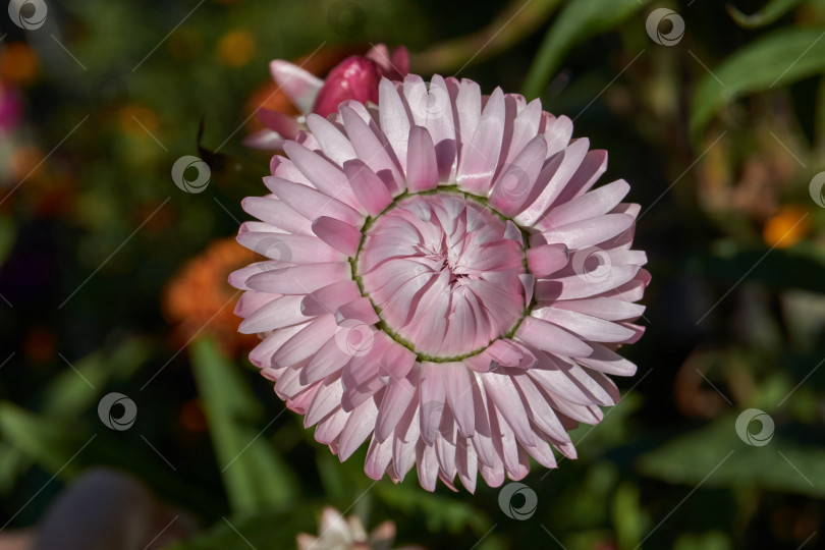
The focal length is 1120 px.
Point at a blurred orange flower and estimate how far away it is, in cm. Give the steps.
Position in the image: (209, 296)
Endpoints: (204, 333), (216, 240)
Apparent size = √((216 - 204)² + (333 - 240)²) = 94 px
Physical size ≈ 2.4 cm
Distance from the camera = focal length × physical size / apparent size = 1120 × 2.4 / 94 = 28.6 cm
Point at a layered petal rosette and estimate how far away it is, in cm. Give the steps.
Position in the image: (441, 280)
Endpoints: (307, 118), (572, 457)
Apparent size = √((572 - 307)² + (457 - 118)²) = 430 px
Physical size ≈ 6.1 cm
Distance from the camera = focal length × physical size / apparent size = 1120 × 6.1 / 430 = 15.9 cm
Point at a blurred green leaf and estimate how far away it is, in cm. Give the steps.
Position in the image: (238, 434)
Endpoints: (200, 338), (269, 505)
Apparent size = √((269 - 200)² + (505 - 338)²) = 181 px
Physical size ≈ 4.0 cm
Distance from the camera = focal length × physical size / apparent size = 1120 × 4.0 / 181 = 24.8 cm
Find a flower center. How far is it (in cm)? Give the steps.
Position in the image: (443, 275)
Endpoints: (376, 218), (508, 330)
Apparent size = √((508 - 376)² + (330 - 218)²) = 173 px
Physical size ≈ 2.4 cm
Distance from the camera = focal length × physical size / apparent size = 1120 × 2.4 / 173 = 15.5 cm
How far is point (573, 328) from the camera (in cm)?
15.8
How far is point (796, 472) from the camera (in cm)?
21.6
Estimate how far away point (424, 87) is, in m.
0.160
